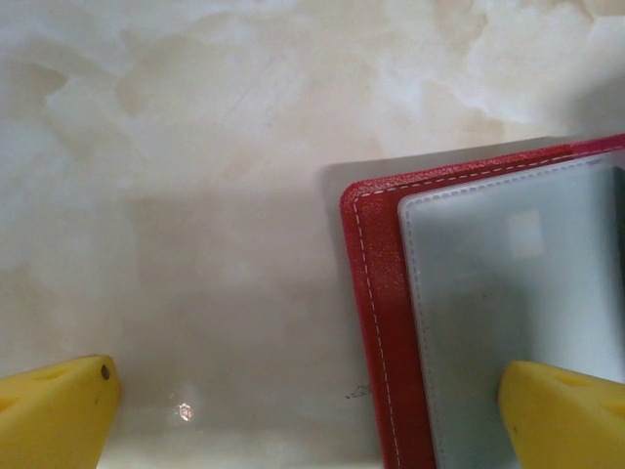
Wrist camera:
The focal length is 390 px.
The z-distance from the camera to the desk near 195,147 is 9 centimeters.
A string stretched from the desk near 195,147 to the point at 351,360 would measure 7 centimeters.
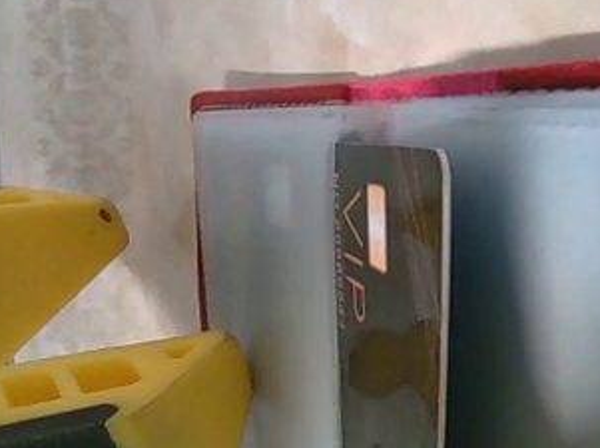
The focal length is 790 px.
The z-distance from the camera to the credit card near 391,341 is 10 centimeters.
A string stretched from the point at 106,38 to the credit card near 391,341 would measure 20 centimeters.
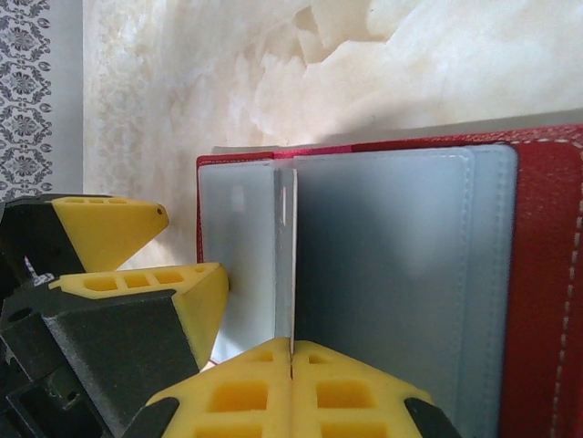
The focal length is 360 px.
The z-distance from the camera to the point at 563,210 is 6 centimeters.
A string stretched from the card holder near 392,275 to the point at 237,167 would measure 8 centimeters.
